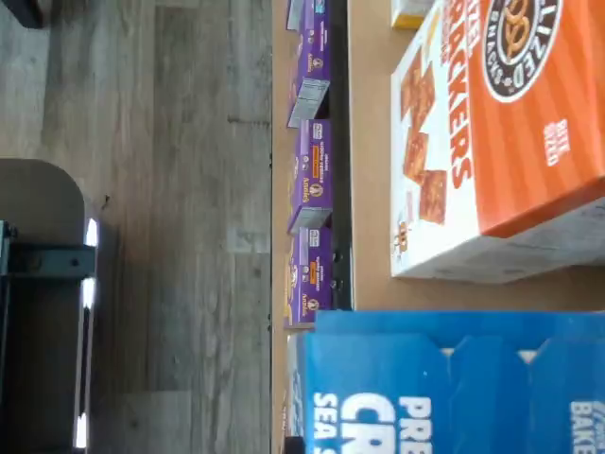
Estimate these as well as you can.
i need the depth for pixel (158,275)
Measure in centimeters. Format: JSON
Answer: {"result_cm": 104.2}
In this picture, how far from the camera is pixel (533,159) in centimeters? Format: JSON
Answer: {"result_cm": 19.4}
Now find how far pixel (219,338) is from pixel (158,275). Measure in centimeters. Format: JSON
Answer: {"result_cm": 16.0}
Depth-wise, pixel (1,253) or pixel (219,338): which comes first? Format: JSON
Answer: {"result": "pixel (1,253)"}
